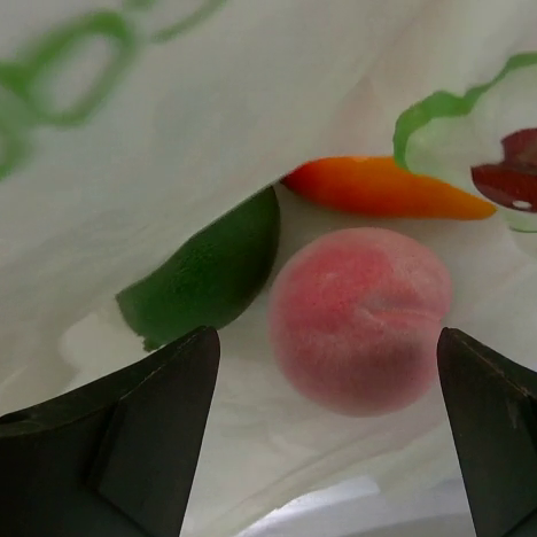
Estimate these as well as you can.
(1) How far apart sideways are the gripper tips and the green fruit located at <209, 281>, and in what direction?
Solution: left by 0.046 meters
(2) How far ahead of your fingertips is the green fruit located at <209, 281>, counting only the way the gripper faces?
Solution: 0.030 meters
